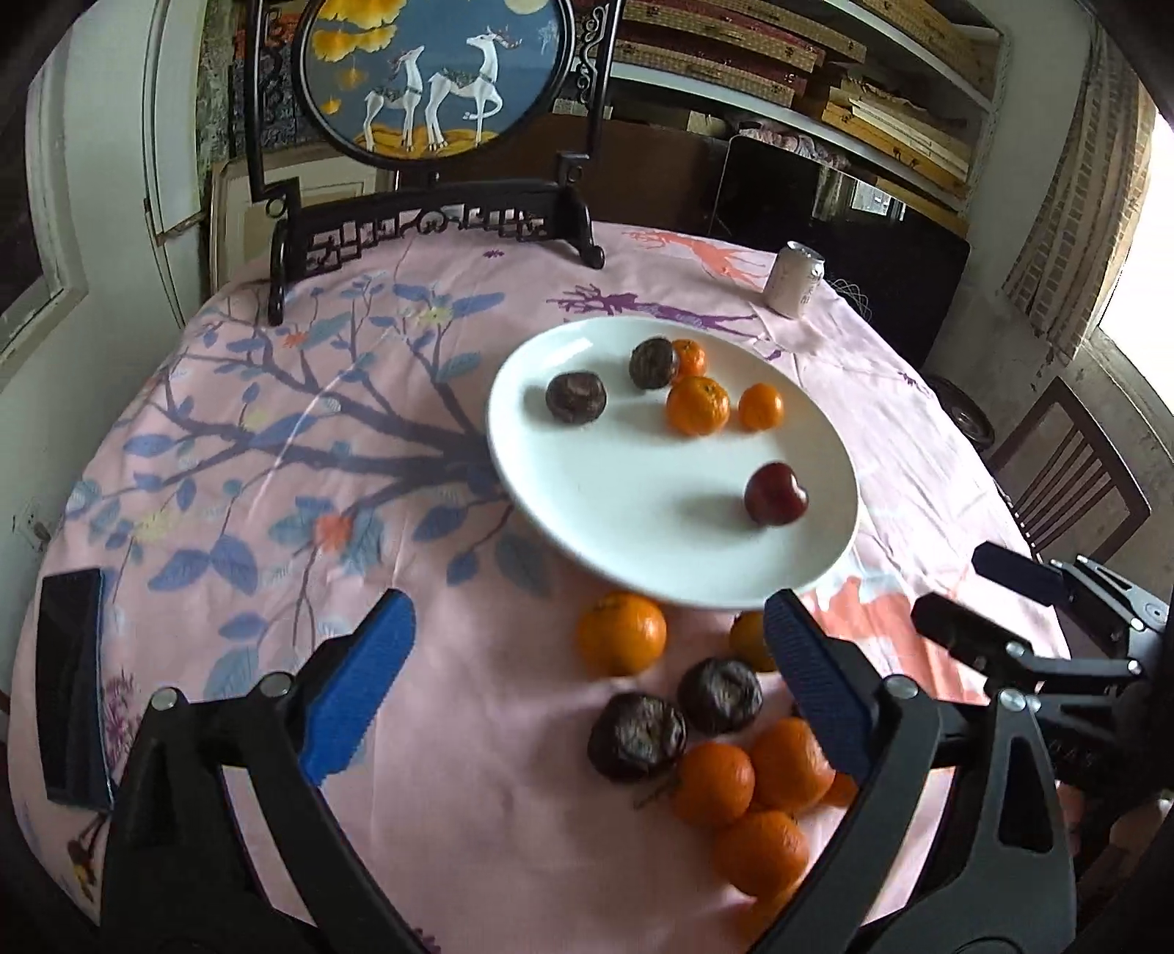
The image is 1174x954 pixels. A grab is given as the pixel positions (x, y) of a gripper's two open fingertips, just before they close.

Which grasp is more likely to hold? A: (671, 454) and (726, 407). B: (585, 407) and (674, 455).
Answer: A

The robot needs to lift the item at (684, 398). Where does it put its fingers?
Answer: [[644, 411], [737, 432]]

